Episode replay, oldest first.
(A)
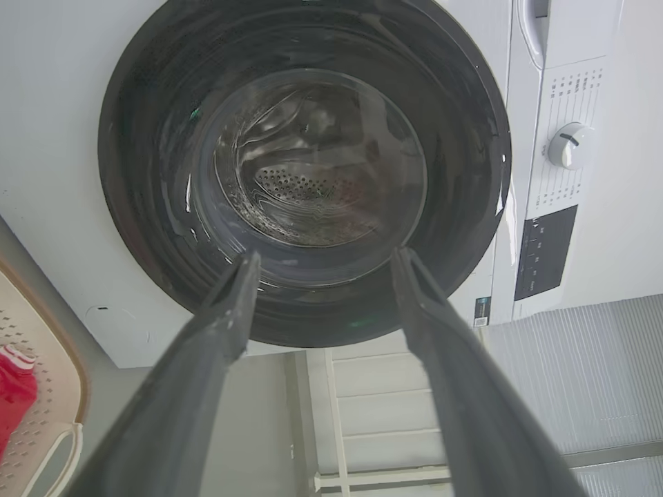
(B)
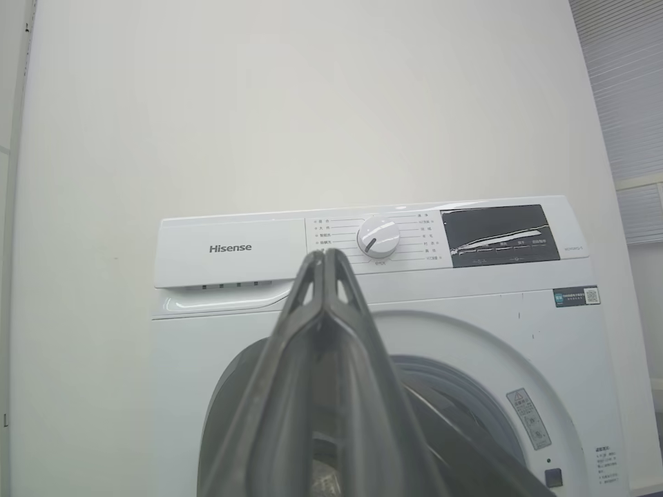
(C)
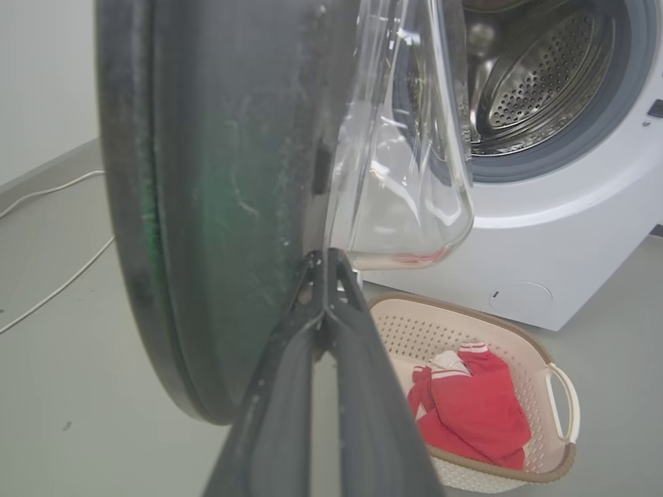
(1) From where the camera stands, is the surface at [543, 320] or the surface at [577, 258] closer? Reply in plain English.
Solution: The surface at [577, 258] is nearer.
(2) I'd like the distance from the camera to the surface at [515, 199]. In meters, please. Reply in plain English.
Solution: 0.568m or so.
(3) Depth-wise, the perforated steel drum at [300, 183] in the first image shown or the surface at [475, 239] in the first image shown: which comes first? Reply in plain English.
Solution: The surface at [475, 239] in the first image shown, I think.
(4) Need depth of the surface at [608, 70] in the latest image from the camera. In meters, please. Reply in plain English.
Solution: 0.446m from the camera.
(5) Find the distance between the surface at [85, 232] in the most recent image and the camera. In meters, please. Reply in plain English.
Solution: The camera is 0.815m from the surface at [85, 232] in the most recent image.
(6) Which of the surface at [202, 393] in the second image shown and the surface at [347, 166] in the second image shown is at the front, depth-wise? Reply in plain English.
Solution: The surface at [202, 393] in the second image shown is nearer the lens.
